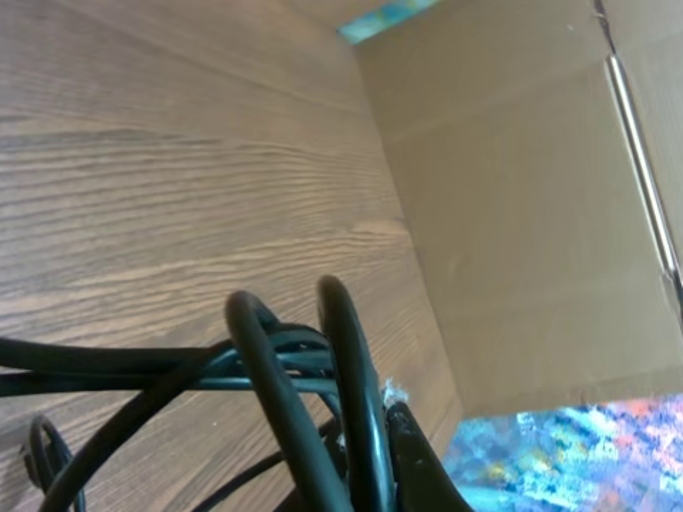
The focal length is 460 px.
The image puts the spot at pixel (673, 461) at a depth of 77.8 centimetres.
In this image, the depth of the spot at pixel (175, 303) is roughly 40.0 centimetres.
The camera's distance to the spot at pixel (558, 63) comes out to 76.9 centimetres.
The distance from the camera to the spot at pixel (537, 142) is 80.2 centimetres.
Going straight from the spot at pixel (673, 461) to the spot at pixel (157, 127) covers 97.2 centimetres.
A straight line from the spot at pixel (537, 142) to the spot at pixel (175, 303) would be 67.9 centimetres long.
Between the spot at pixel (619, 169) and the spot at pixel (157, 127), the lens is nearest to the spot at pixel (157, 127).
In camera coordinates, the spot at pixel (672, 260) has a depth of 72.7 centimetres.
